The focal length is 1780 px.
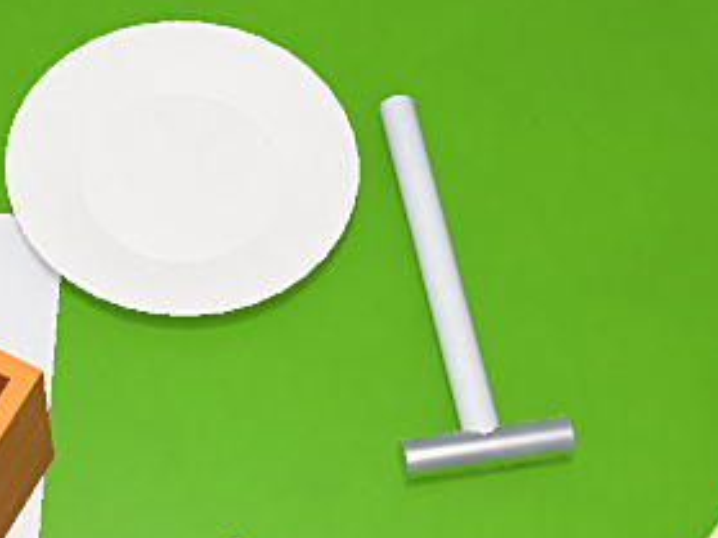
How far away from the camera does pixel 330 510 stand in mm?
1127

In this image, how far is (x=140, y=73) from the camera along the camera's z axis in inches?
50.25

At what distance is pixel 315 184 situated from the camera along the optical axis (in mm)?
1240

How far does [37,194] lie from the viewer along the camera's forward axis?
3.971 feet

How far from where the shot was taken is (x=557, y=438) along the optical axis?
1.14m
